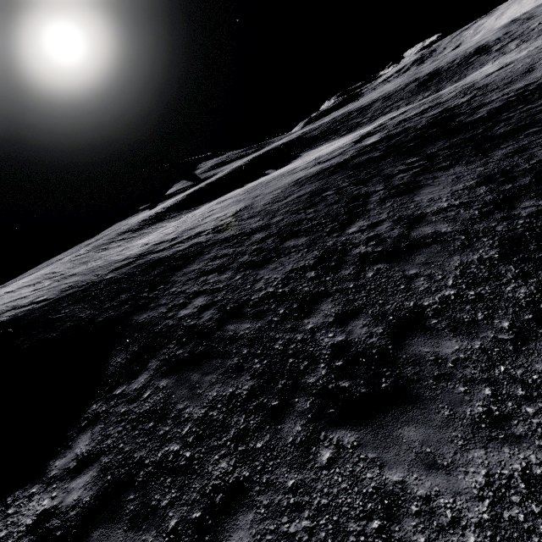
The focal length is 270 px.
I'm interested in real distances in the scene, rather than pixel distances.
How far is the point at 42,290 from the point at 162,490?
601 inches

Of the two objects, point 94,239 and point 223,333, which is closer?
point 223,333

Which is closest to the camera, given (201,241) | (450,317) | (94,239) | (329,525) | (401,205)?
(329,525)

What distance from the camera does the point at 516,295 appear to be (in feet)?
15.5

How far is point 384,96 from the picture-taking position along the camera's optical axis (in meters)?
45.1

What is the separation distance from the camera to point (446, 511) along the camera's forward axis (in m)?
2.92

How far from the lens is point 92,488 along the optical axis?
4.66 meters

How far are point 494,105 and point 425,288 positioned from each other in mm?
14940

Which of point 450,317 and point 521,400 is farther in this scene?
point 450,317

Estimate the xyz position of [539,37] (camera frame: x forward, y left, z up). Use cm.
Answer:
(2897, -2874, 2494)

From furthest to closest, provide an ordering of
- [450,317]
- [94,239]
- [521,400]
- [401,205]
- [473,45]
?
[473,45]
[94,239]
[401,205]
[450,317]
[521,400]

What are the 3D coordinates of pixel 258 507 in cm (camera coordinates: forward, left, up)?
(357, 16, -312)

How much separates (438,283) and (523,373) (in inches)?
87.0

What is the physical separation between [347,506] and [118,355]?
273 inches

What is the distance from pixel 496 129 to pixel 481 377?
1246cm

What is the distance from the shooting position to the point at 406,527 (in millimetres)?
2939

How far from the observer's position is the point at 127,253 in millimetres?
16719

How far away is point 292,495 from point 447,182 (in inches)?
395

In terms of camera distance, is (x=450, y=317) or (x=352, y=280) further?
(x=352, y=280)

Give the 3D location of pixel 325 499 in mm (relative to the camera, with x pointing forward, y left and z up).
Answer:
(3387, -683, -2852)

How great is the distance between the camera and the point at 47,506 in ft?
15.5

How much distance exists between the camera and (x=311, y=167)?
18.8 metres

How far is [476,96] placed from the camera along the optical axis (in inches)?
666
